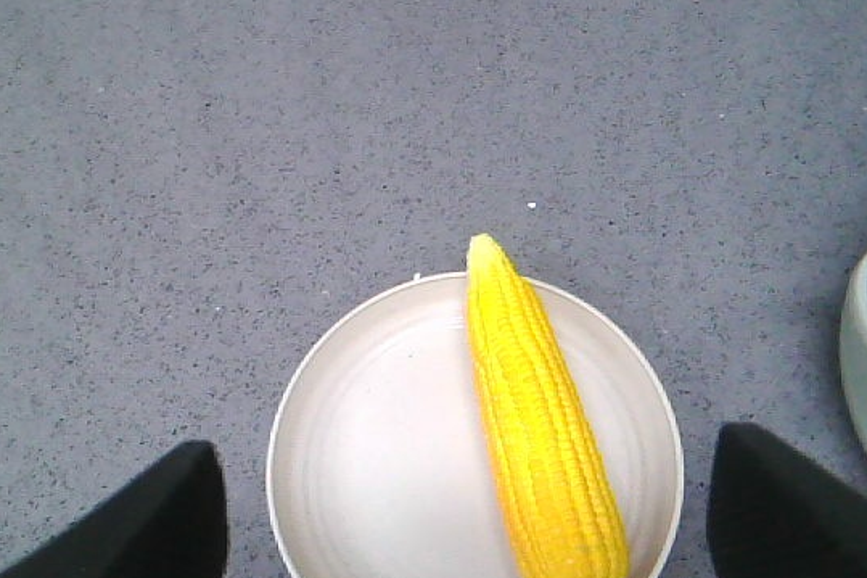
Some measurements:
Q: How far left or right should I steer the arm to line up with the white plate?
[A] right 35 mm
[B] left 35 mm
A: [B]
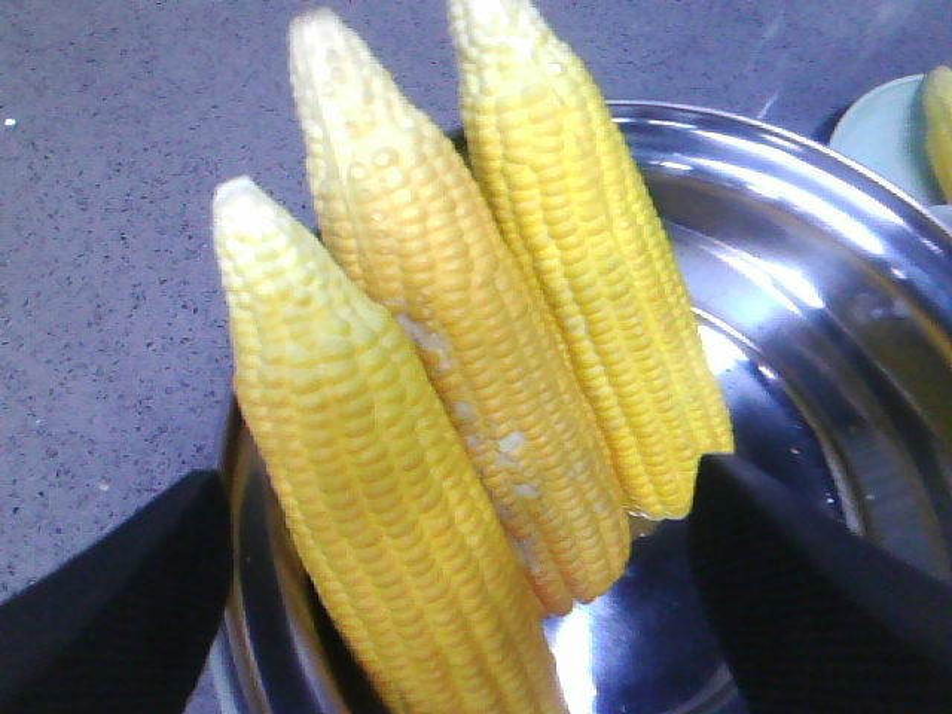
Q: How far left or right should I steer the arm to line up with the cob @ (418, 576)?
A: left 9 mm
